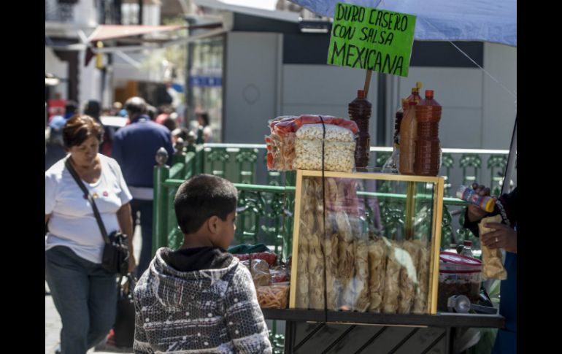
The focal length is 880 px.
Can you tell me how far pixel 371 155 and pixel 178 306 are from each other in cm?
897

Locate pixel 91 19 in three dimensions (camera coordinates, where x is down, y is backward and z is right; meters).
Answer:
(-7.11, -39.53, -8.54)

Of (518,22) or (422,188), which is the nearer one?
(518,22)

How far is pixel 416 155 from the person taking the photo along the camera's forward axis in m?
3.90

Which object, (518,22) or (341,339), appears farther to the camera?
(341,339)

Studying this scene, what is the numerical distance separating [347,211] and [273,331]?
9.13 feet

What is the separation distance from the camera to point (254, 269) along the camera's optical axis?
159 inches

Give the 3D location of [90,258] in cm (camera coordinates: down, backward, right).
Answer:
(53, -564, -123)

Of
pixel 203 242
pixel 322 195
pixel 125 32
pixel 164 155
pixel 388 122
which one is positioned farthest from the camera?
pixel 125 32

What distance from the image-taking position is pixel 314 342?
397cm

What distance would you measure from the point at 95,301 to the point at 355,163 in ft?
7.80

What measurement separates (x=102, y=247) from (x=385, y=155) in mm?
5317

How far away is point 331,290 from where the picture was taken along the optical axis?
12.6 ft

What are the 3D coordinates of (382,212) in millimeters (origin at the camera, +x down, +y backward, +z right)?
(168, -4195, 487)

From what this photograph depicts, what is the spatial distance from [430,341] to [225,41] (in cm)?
1141

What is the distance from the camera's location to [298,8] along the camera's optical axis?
64.1ft

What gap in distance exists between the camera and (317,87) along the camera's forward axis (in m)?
14.6

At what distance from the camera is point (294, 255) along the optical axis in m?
3.82

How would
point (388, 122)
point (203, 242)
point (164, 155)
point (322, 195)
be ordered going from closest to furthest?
point (203, 242) → point (322, 195) → point (164, 155) → point (388, 122)

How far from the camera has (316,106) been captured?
14.6m

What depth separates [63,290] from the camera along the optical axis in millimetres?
5566

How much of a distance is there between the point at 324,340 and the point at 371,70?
1333 millimetres

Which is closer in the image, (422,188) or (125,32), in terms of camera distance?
(422,188)
